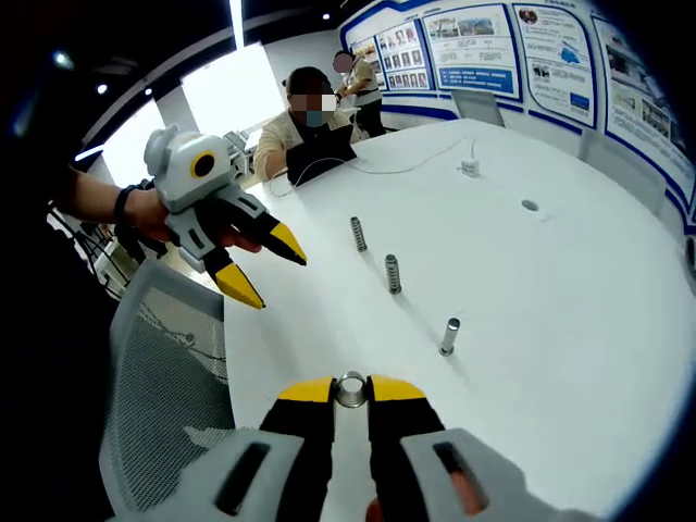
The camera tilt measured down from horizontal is 42 deg.
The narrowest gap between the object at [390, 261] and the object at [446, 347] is 0.092 metres.
